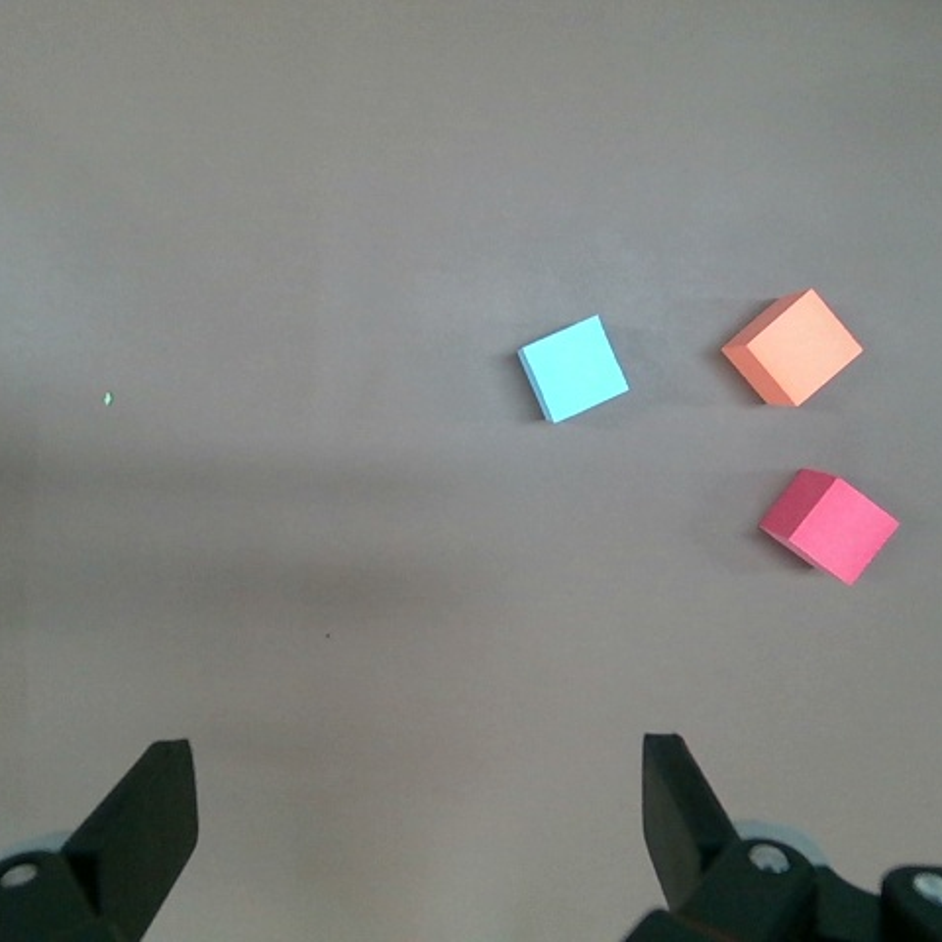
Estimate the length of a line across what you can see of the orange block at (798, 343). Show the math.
Real span ≈ 7.3 cm
Opposite edges: (752, 383), (832, 314)
Span in pixels = √((832 - 752)² + (383 - 314)²) = 106 px
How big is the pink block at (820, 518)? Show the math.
Real span ≈ 8.0 cm
Opposite edges: (785, 491), (873, 558)
Span in pixels = √((873 - 785)² + (558 - 491)²) = 111 px
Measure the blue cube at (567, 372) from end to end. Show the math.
Real span ≈ 6.3 cm
Opposite edges: (532, 387), (613, 353)
Span in pixels = √((613 - 532)² + (387 - 353)²) = 88 px
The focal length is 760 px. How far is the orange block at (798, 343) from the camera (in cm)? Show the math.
Depth = focal length · real span / span in pixels = 760 · 7.3 / 106 = 52.3 cm
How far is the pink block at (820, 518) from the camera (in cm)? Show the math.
Depth = focal length · real span / span in pixels = 760 · 8.0 / 111 = 54.8 cm
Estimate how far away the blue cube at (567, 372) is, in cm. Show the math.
Depth = focal length · real span / span in pixels = 760 · 6.3 / 88 = 54.4 cm
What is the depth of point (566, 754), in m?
0.65
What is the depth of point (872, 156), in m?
0.59
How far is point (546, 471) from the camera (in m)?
0.62
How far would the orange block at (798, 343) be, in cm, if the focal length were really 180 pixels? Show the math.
Depth = focal length · real span / span in pixels = 180 · 7.3 / 106 = 12.4 cm
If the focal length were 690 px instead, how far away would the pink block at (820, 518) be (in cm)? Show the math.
Depth = focal length · real span / span in pixels = 690 · 8.0 / 111 = 49.7 cm
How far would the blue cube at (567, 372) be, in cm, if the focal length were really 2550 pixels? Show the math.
Depth = focal length · real span / span in pixels = 2550 · 6.3 / 88 = 182.6 cm
